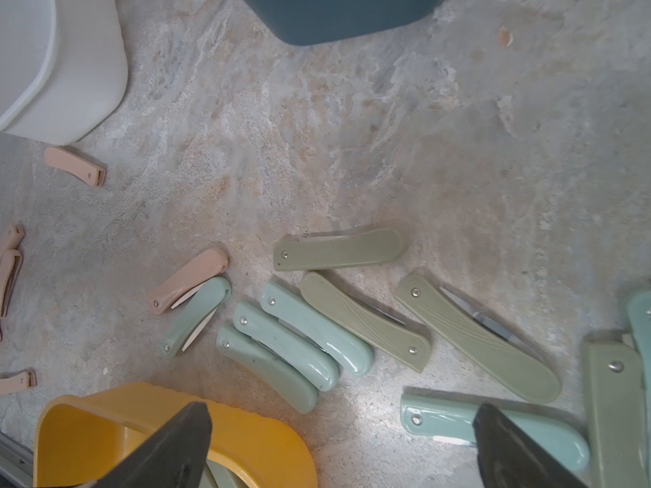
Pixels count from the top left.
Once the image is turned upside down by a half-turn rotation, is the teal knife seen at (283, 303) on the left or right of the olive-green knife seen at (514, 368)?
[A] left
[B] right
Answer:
[B] right
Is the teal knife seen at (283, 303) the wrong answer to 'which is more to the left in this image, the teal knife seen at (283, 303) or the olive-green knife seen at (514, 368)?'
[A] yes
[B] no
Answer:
[B] no
